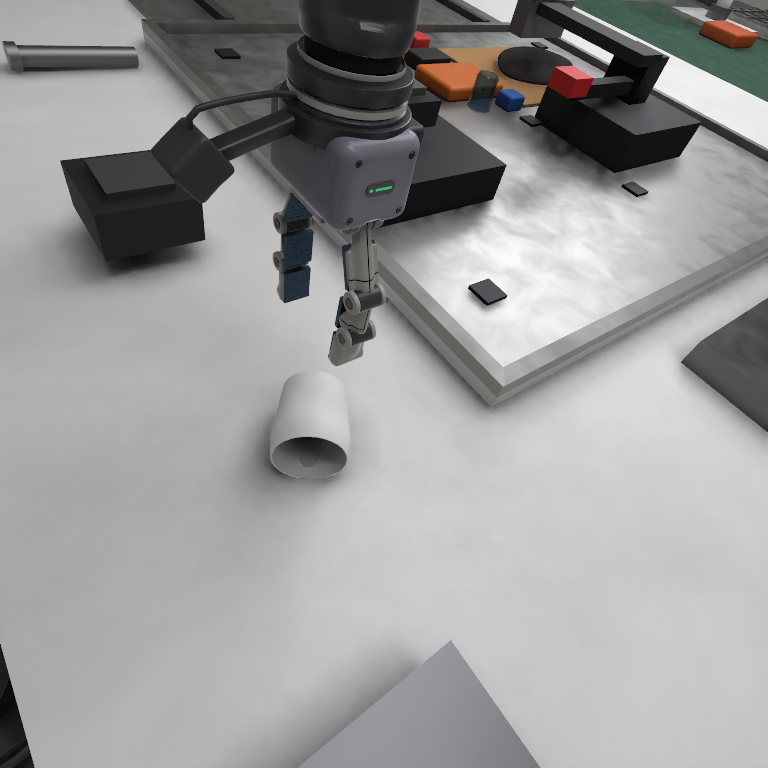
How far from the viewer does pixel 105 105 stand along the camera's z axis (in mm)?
804

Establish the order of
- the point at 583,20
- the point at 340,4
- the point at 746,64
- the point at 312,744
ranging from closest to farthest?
the point at 340,4, the point at 312,744, the point at 583,20, the point at 746,64

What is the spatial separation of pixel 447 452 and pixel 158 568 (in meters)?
0.273

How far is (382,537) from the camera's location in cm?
43.4

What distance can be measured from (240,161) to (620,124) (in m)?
0.690

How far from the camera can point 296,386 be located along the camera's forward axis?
447 millimetres

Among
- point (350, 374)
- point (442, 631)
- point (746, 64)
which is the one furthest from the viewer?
point (746, 64)

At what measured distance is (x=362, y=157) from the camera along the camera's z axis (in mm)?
246

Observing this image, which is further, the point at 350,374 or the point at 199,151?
the point at 350,374

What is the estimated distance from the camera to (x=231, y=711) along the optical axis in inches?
13.21

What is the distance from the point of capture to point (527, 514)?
18.74 inches

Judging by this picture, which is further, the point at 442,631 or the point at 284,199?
the point at 284,199

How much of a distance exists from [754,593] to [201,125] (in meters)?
0.955

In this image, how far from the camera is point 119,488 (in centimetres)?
41.6

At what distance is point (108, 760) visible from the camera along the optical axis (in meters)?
0.308

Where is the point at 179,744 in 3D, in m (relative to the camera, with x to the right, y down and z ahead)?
(-0.129, 0.228, 0.320)

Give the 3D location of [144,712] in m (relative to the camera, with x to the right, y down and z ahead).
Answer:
(-0.154, 0.212, 0.326)

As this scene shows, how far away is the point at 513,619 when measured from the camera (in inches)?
16.17

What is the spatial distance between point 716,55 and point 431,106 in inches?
75.66

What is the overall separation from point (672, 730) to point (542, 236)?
618 millimetres

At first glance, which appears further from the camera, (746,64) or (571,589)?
(746,64)

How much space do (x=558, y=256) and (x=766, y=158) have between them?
0.853m

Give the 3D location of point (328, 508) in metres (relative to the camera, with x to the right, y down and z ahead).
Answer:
(-0.048, 0.108, 0.441)
